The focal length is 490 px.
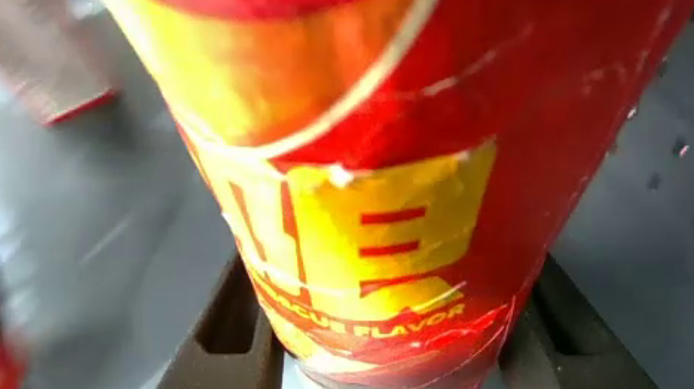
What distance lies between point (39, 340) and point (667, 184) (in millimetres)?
315

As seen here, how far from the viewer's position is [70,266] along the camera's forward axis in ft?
0.884

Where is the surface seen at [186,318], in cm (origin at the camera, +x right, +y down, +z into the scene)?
(-8.0, 6.2, 24.0)

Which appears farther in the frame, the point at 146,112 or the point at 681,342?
the point at 146,112

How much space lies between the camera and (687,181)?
21.1cm

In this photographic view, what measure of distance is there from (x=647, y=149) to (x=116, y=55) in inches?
13.56

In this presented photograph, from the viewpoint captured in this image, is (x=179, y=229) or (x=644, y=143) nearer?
(x=644, y=143)

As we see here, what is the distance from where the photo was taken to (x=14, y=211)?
0.298 metres

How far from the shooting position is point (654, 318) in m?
0.207

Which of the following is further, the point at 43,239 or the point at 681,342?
the point at 43,239

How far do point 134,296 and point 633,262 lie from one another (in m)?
0.247

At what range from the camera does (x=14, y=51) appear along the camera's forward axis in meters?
0.263

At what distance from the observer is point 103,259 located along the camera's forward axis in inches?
10.58

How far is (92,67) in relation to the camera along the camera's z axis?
296mm

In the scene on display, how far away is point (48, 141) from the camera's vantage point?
0.330 m

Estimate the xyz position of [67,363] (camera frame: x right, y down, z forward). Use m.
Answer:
(-0.138, 0.083, 0.236)

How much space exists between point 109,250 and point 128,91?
12.8cm

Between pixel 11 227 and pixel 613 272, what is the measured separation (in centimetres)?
33.2

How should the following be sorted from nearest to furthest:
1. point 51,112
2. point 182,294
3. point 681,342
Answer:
point 681,342 < point 182,294 < point 51,112

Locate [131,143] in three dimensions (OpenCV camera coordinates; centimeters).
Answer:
(-13.9, -3.3, 31.7)

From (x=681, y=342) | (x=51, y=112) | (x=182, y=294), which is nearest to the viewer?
(x=681, y=342)

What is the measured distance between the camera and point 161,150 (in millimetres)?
310
